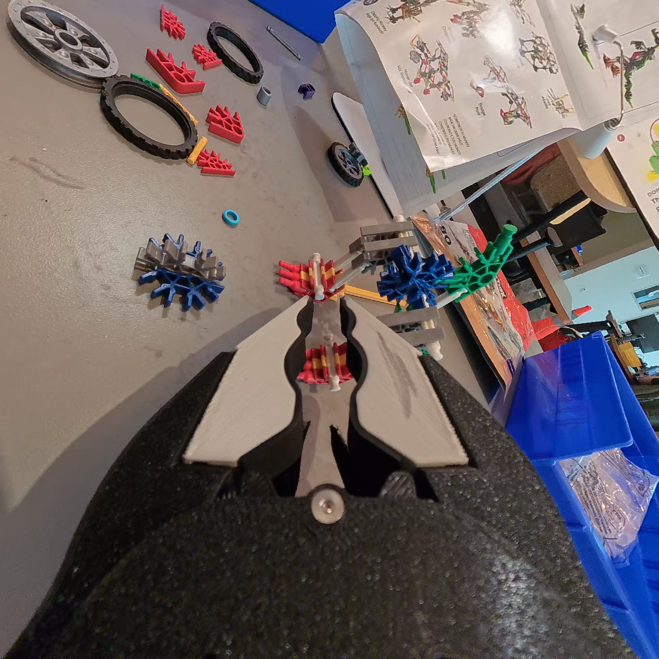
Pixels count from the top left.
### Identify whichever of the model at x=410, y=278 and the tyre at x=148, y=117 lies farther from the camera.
tyre

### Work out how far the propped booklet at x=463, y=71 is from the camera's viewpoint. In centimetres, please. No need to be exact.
20

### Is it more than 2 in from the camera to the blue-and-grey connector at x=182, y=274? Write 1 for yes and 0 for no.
1

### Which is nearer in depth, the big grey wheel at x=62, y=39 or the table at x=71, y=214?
table

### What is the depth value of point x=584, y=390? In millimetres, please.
298

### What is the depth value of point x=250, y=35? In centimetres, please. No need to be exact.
25

